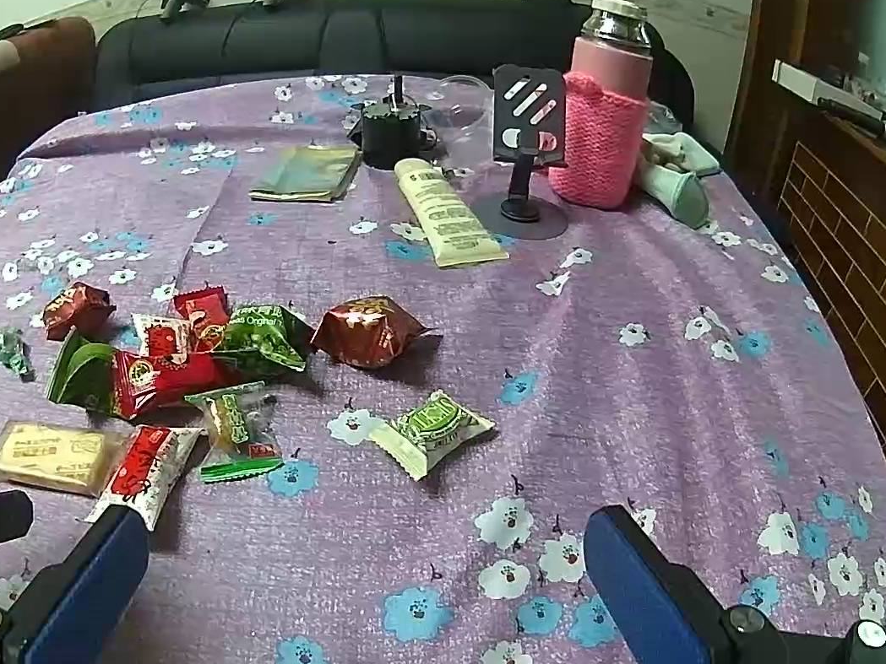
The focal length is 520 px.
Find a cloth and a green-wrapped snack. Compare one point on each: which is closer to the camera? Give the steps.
Cloth: pixel (341, 652), depth ≈ 17.4 cm
Green-wrapped snack: pixel (440, 424), depth ≈ 22.9 cm
Depths: 17.4 < 22.9
Closer: cloth
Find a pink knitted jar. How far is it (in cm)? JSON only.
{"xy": [605, 123], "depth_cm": 35.8}
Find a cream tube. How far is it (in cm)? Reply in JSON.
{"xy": [459, 241], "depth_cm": 35.4}
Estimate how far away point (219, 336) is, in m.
0.28
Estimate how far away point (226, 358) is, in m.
0.26
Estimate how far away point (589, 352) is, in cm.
27.8
